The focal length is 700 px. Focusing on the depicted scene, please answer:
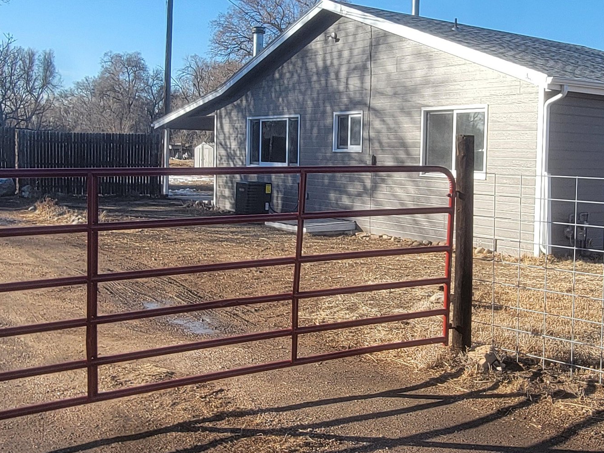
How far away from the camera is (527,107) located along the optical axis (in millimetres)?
10915

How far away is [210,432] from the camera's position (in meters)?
4.20

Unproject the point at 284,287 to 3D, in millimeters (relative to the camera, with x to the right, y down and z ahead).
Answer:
(-202, 731, 8643)

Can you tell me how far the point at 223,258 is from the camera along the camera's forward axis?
1077 centimetres

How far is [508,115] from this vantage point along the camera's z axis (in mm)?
11245

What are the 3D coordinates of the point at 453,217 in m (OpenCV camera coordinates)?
(1.20, -0.08, 5.42)

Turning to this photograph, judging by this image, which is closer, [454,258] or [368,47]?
[454,258]

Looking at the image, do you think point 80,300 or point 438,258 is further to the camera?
point 438,258

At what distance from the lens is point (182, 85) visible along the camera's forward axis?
5136cm

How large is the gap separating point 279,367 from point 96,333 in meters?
1.32

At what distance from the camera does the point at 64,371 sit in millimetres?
4720

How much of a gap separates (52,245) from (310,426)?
959 centimetres

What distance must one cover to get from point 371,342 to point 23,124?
108 ft

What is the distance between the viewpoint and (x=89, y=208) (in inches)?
166

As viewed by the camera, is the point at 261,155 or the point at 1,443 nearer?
the point at 1,443

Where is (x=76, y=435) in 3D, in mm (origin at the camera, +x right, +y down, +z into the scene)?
(-1269, 1186, 4191)

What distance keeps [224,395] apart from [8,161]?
2074cm

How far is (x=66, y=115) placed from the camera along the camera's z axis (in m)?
53.6

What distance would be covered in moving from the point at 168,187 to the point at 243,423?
23526mm

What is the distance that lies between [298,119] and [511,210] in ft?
20.7

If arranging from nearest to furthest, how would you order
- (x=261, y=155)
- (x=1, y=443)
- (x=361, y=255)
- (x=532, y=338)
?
(x=1, y=443), (x=361, y=255), (x=532, y=338), (x=261, y=155)

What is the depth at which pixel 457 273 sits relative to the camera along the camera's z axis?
539cm

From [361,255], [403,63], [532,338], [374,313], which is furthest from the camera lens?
[403,63]
